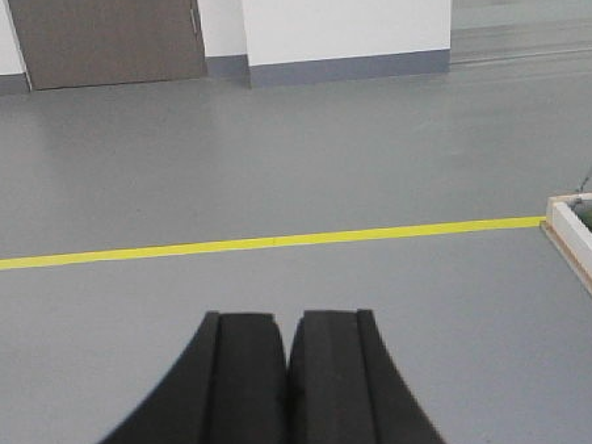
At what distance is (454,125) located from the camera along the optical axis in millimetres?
2422

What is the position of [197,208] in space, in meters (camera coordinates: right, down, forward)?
(-0.305, -0.043, 1.998)

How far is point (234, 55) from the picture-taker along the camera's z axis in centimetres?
315.0

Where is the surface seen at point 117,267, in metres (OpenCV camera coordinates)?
(-0.479, 0.121, 1.739)

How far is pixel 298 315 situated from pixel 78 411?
0.504m

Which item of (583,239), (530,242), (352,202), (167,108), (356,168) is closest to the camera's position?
(583,239)

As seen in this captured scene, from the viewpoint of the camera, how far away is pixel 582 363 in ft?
4.285

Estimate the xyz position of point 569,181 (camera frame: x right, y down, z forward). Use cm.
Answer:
(82.2, -12.2, 196.9)

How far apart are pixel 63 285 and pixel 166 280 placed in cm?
26.7

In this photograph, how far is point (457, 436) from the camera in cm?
116.9

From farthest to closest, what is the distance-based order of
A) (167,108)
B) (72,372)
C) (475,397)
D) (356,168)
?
1. (167,108)
2. (356,168)
3. (72,372)
4. (475,397)

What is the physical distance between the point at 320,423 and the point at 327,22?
2.939 meters

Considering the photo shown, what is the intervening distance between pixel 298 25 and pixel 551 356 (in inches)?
78.86

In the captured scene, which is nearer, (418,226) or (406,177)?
(418,226)

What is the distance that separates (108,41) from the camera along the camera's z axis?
3.107m

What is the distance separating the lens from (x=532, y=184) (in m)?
1.968

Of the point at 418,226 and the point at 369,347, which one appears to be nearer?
the point at 369,347

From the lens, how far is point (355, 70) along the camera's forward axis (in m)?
2.985

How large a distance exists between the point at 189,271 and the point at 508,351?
31.58 inches

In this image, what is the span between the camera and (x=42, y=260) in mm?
1797

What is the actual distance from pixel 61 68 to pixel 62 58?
0.054 meters

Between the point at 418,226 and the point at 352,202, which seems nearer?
the point at 418,226

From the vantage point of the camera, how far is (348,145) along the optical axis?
2.334 m
